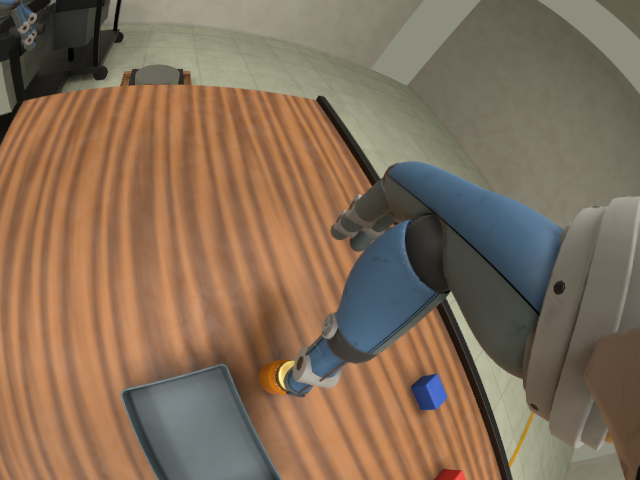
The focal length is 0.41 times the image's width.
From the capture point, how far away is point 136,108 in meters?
0.500

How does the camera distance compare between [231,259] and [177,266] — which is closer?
[177,266]

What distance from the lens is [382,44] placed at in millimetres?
4211

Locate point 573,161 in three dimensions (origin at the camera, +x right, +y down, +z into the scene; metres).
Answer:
(4.829, -1.495, 3.112)

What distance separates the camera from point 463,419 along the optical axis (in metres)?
0.498

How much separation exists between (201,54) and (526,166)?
19.241 ft

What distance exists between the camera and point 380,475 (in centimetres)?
34.8

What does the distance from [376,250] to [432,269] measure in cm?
3.0

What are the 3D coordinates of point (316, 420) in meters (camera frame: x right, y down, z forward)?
(-0.006, 0.306, 0.369)

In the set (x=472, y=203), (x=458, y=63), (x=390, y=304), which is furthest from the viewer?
(x=458, y=63)

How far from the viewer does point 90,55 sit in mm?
1299

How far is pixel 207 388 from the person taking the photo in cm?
32.0

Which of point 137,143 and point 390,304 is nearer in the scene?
point 390,304

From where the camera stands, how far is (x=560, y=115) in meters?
3.092

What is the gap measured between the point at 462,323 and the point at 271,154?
7.221ft

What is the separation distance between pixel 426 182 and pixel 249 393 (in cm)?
38.6

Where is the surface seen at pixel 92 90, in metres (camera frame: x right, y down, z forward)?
(-0.648, -0.426, 0.449)

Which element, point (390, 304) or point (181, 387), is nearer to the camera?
point (390, 304)

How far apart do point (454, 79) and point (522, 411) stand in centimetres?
651.0

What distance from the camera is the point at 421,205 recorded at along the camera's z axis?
125mm

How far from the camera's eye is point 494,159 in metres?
4.529

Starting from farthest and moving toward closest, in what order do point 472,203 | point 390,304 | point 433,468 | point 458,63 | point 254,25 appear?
point 458,63 → point 254,25 → point 433,468 → point 390,304 → point 472,203

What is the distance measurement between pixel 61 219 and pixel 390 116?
4.179 m
